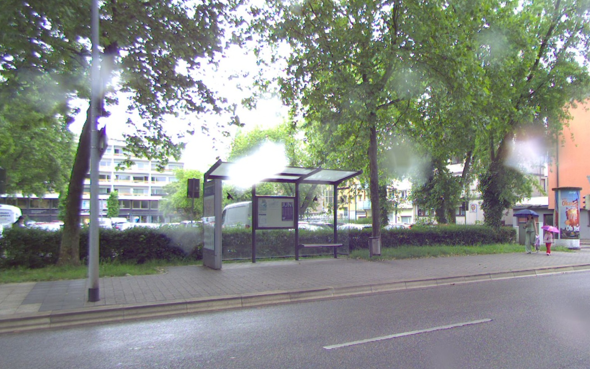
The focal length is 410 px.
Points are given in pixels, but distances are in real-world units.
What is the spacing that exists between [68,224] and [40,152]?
4923 centimetres

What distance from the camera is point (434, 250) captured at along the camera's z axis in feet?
47.9

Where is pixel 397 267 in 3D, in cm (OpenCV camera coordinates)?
(279, 218, 1087)

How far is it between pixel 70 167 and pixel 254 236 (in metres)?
6.17

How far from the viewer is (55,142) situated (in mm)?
51415

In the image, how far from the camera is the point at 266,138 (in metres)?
40.8

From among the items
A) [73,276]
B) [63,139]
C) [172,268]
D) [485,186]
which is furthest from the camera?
[63,139]

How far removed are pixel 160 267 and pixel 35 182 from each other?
187ft

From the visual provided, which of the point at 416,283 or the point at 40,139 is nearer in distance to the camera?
the point at 416,283

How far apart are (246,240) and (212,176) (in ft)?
10.6

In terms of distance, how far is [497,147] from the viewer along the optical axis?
20091 mm

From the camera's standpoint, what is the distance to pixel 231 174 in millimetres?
12746

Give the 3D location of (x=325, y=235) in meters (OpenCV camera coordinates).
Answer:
(1.23, 1.95, 16.20)

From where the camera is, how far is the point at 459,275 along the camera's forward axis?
10.2 meters

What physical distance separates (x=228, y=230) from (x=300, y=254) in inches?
105

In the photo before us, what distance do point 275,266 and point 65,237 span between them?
5.57 metres

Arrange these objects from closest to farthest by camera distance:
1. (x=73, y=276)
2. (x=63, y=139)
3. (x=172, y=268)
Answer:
(x=73, y=276)
(x=172, y=268)
(x=63, y=139)

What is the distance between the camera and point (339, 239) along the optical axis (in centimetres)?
1666

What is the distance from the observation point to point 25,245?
11.9 metres

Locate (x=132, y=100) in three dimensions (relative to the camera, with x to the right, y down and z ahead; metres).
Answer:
(-5.92, -2.92, 15.85)

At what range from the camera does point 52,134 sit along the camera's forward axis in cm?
5064

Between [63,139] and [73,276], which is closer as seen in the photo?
[73,276]

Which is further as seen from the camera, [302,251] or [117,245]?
[302,251]
